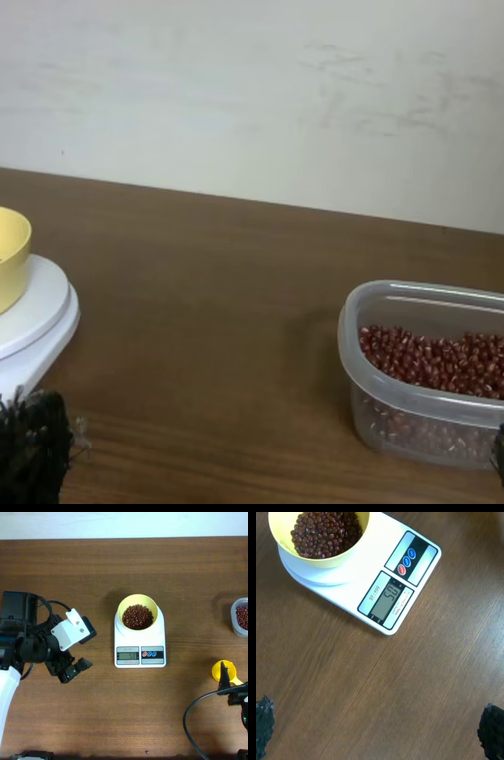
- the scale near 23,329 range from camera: 320 millimetres
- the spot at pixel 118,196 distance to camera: 616 millimetres
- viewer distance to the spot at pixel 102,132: 628 millimetres
